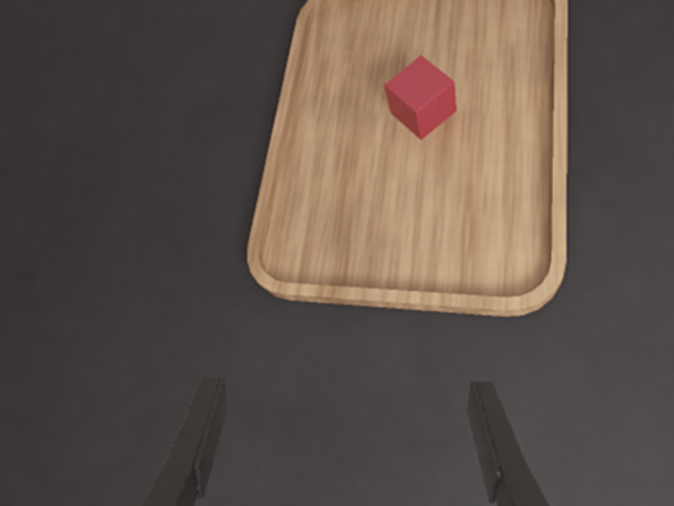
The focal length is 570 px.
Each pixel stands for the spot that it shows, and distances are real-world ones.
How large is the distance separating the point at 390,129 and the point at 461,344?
16.5 cm

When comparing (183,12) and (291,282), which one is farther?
(183,12)

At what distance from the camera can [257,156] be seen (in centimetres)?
43.6

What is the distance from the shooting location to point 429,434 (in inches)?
13.03

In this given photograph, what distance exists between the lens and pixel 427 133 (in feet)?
1.32

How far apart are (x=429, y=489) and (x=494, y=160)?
214 mm

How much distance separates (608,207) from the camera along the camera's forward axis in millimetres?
356

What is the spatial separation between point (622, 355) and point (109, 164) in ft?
1.32

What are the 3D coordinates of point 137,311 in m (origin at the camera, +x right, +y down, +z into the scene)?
(-0.144, 0.042, 0.409)

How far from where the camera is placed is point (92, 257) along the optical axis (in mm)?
437

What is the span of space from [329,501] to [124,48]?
0.43 m

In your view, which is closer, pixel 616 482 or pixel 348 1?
pixel 616 482

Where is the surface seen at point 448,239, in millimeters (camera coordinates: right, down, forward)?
(73, -9, 371)

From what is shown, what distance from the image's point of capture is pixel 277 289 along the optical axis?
0.38 metres

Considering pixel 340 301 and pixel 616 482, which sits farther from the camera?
pixel 340 301

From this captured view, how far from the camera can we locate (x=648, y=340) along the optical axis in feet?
1.06

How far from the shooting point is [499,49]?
417 millimetres
